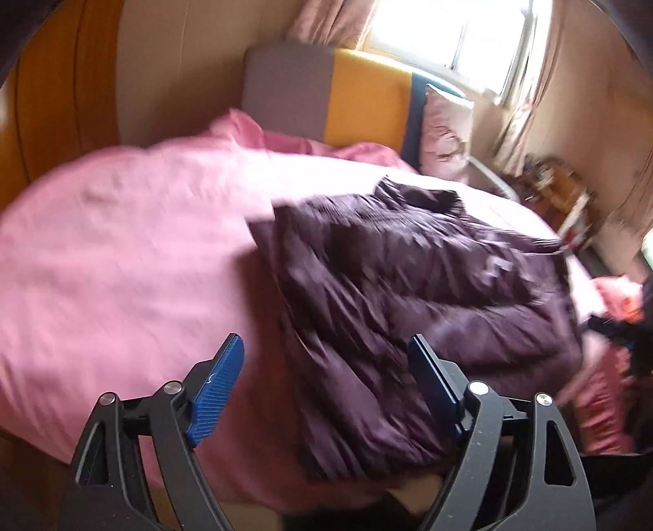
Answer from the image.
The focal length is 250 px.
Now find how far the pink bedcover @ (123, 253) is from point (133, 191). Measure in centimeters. 16.5 centimeters.
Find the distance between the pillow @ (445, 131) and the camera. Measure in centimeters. 92.5 centimeters.
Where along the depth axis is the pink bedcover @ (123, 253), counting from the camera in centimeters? 23.9 centimeters.
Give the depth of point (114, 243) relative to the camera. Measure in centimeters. 24.6 centimeters.
